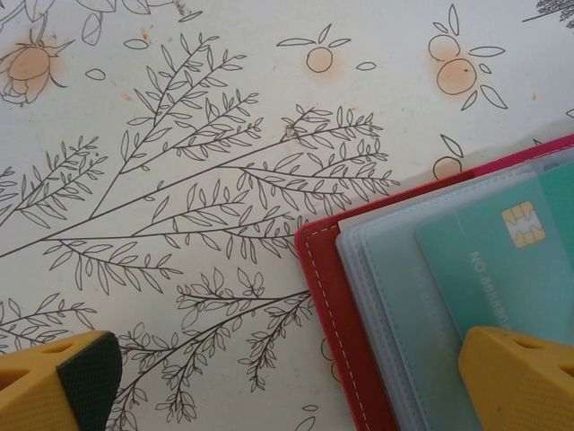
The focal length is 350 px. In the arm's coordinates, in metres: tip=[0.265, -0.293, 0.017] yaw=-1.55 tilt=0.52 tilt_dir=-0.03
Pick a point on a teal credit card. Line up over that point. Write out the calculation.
Teal credit card: pixel (499, 253)
Spot straight below the gripper: (289, 335)
Gap right in the image ~ 0.056 m
Gap up in the image ~ 0.023 m
Image right, in the arm's axes = (cos(yaw), sin(yaw)) = (cos(-1.55), sin(-1.55)) = (0.021, -1.000)
Image up, in the arm's axes = (-sin(yaw), cos(yaw)) = (1.000, 0.021)
Move = gap right * image right + gap up * image up = 0.056 * (0.021, -1.000) + 0.023 * (1.000, 0.021) = (0.024, -0.056) m
Target = tip + move = (0.265, -0.293) + (0.024, -0.056) = (0.289, -0.349) m
Length of the move = sqrt(0.024**2 + (-0.056)**2) = 0.061 m
Lined up before the move (within 0.02 m)? 0.061 >= 0.02, so no
